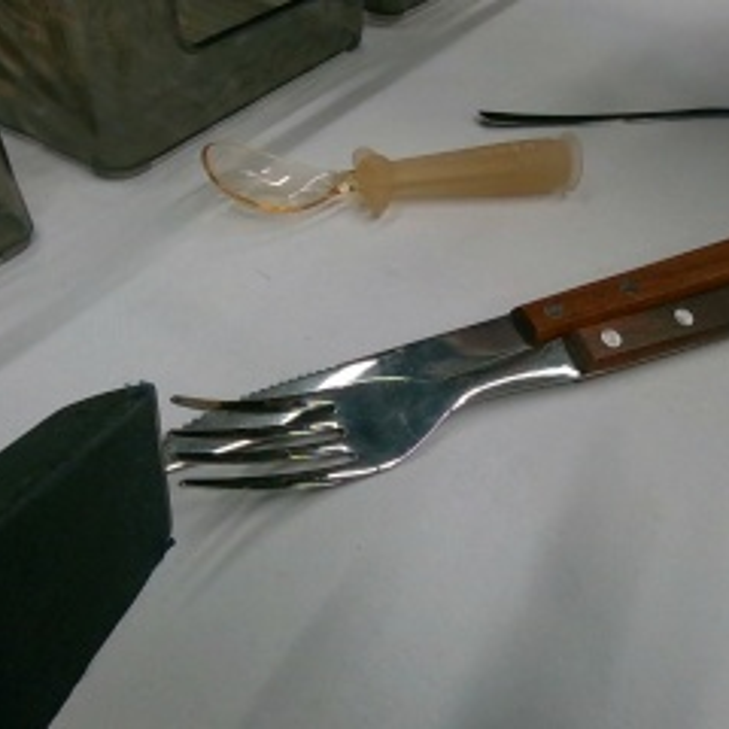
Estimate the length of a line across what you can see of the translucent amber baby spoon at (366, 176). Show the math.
Real size ≈ 12.7 cm
Edge pixels: (214, 181), (578, 171)
Size in the image = sqrt((578 - 214)^2 + (181 - 171)^2) = 364 px
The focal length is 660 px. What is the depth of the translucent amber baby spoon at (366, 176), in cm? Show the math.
Distance from the camera = focal length * real size / size in the image = 660 * 12.7 / 364 = 23.0 cm
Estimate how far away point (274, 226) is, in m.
0.21
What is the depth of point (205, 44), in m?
0.22
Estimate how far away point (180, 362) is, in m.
0.17
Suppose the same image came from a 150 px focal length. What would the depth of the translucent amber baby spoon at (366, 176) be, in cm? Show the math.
Distance from the camera = focal length * real size / size in the image = 150 * 12.7 / 364 = 5.2 cm
